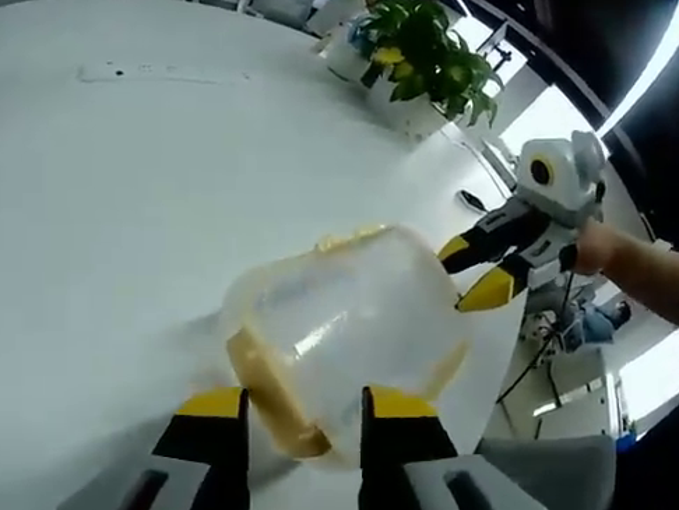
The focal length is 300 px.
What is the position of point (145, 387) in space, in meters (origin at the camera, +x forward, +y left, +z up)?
(0.129, 0.107, -0.076)

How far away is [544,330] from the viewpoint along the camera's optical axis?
8.987 feet

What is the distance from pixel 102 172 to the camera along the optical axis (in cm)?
17.6

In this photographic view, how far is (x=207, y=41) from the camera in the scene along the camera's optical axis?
0.422m

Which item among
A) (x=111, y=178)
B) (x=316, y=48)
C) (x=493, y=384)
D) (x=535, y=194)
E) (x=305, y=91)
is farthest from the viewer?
(x=316, y=48)

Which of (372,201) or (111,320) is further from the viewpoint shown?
(372,201)

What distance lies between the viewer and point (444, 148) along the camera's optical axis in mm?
924

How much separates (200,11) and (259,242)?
77.1 cm

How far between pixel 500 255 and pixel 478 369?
164mm

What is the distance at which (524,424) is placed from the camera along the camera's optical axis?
6.236 ft

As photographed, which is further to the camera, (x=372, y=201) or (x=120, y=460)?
(x=372, y=201)

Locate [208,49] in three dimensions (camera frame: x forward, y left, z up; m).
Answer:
(0.402, 0.225, 0.374)

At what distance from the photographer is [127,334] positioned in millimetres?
137

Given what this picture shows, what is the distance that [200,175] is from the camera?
0.782 ft

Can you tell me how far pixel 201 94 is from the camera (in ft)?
1.017

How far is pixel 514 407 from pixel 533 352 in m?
1.026

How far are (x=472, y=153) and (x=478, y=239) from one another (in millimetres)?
1364

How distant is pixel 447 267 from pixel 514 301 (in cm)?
42.7

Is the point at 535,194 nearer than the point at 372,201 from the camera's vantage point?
Yes

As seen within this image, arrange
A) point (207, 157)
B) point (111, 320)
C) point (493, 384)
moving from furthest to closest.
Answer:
point (493, 384) > point (207, 157) > point (111, 320)

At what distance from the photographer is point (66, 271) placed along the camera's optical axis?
127mm

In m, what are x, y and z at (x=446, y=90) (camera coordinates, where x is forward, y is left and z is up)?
(0.545, -0.242, 0.355)

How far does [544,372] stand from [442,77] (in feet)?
11.517
